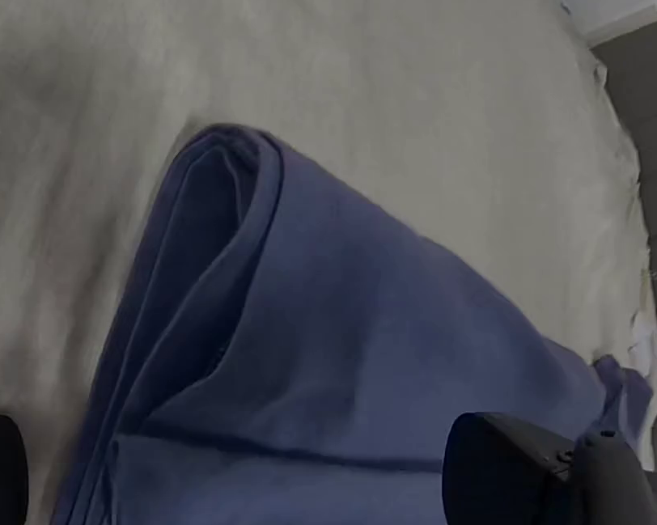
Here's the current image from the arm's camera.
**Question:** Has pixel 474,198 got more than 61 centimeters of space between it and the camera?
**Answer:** Nope

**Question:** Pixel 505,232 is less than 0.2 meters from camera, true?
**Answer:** Nope

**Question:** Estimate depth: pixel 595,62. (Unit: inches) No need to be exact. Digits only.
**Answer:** 39

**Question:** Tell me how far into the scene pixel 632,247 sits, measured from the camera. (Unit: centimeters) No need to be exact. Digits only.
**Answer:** 75

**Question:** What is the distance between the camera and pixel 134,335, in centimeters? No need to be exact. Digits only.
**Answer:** 9

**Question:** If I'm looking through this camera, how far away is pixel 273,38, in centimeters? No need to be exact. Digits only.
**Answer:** 15

